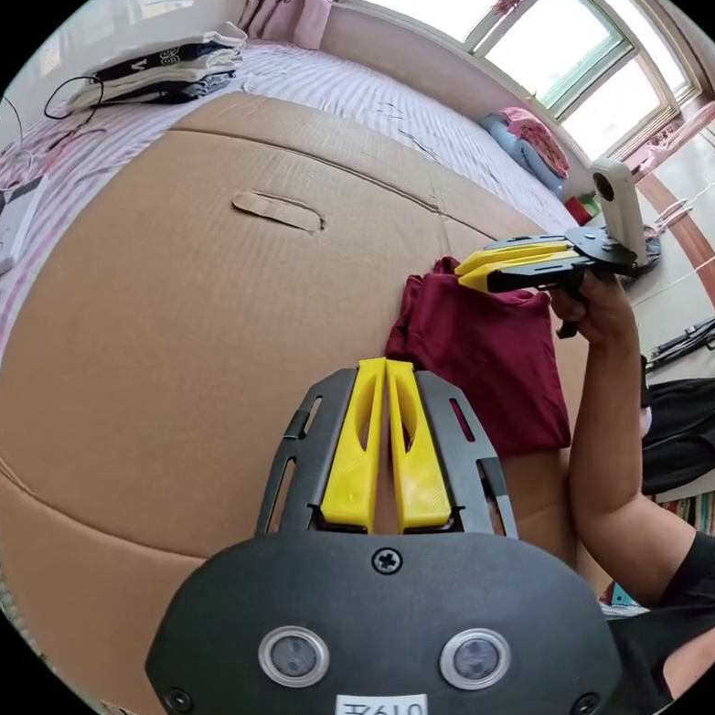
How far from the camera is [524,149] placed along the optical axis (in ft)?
4.153

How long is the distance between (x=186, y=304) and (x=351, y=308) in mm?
172

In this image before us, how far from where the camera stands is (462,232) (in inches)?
18.36

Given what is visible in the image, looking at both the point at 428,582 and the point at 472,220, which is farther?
the point at 472,220

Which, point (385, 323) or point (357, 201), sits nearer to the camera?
point (385, 323)

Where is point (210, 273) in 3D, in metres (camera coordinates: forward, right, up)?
(0.236, -0.152, 0.086)

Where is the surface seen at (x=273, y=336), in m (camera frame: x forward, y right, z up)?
(0.237, -0.079, 0.019)

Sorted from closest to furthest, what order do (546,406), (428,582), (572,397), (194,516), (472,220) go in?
(428,582) → (194,516) → (546,406) → (572,397) → (472,220)

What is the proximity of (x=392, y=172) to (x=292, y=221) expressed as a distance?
0.309 metres

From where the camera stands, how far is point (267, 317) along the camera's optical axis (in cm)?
24.2

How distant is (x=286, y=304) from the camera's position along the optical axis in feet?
0.838

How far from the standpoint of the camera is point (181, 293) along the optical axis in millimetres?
216

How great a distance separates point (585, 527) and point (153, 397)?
582mm

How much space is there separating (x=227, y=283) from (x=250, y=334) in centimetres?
6.3

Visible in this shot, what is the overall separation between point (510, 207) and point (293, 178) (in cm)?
76.6

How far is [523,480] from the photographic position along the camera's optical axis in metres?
0.282

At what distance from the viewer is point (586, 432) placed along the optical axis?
27.7 centimetres

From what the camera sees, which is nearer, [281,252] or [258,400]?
[258,400]

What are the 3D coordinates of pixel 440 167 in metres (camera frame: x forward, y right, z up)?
(0.588, 0.221, 0.538)

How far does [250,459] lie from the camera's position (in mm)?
190

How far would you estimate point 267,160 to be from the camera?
1.106 feet

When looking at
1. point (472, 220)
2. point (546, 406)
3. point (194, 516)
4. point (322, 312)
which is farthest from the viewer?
point (472, 220)

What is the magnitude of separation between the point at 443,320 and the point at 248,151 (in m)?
0.420
